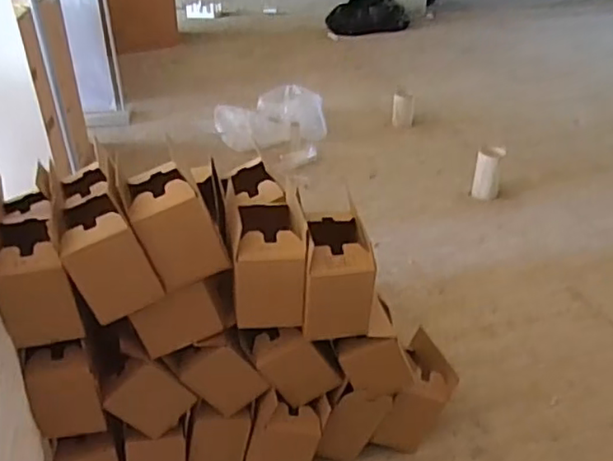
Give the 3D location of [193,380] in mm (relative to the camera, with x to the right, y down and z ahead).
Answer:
(-246, 326, 1282)

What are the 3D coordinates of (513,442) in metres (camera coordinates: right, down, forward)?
(0.529, 0.543, 1.530)

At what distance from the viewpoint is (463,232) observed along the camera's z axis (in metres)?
2.617

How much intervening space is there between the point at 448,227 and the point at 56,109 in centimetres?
167.3

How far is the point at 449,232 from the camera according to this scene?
260.6 cm

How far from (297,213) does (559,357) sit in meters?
1.064

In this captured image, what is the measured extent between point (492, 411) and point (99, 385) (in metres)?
1.030

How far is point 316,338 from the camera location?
1257 millimetres

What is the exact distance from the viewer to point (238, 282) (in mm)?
1171

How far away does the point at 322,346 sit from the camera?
4.175ft

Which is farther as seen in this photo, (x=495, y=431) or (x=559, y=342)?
(x=559, y=342)

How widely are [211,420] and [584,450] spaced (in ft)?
3.052

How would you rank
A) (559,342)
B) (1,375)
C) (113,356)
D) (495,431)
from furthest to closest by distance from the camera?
1. (559,342)
2. (495,431)
3. (113,356)
4. (1,375)

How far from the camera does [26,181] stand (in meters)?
1.509

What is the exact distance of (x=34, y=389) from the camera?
1.164 metres

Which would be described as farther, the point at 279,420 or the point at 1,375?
the point at 279,420

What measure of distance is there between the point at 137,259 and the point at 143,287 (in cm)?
6.1

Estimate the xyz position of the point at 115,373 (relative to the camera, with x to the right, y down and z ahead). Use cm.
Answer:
(-39.5, 29.6, 121.8)

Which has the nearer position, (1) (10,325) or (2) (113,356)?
(1) (10,325)

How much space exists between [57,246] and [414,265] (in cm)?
159.2

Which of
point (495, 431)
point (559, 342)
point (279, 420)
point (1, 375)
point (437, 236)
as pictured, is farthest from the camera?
point (437, 236)

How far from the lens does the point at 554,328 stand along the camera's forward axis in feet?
6.399

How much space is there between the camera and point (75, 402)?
1.212 metres
